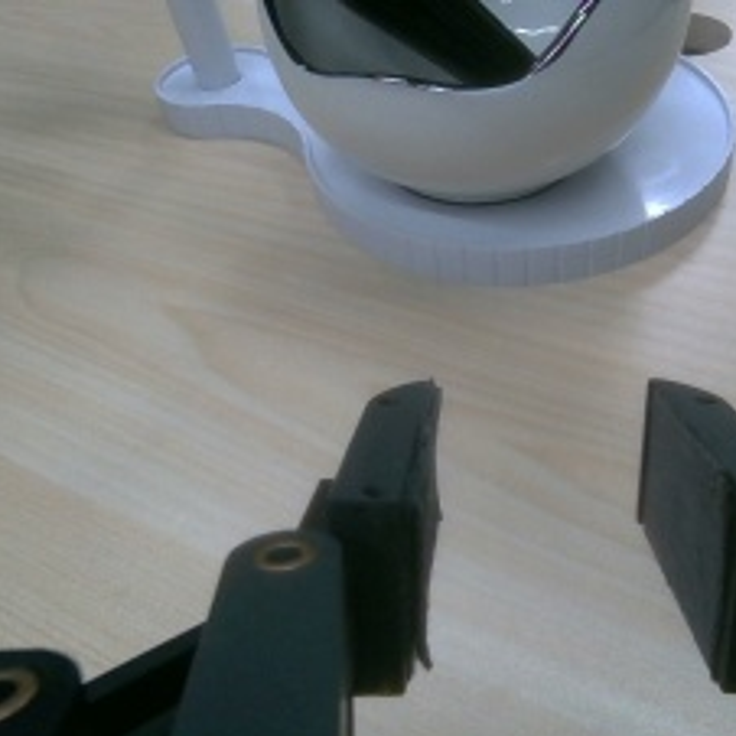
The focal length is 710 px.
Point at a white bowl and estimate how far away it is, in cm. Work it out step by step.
Position in the image: (467, 138)
Endpoints: (291, 100), (652, 100)
Size in pixels = 652 - 291 = 361 px
True size ≈ 10.9 cm
Depth = focal length × true size / size in pixels = 710 × 10.9 / 361 = 21.4 cm
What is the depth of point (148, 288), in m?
0.25
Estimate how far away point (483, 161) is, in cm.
20.6
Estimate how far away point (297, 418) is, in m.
0.21
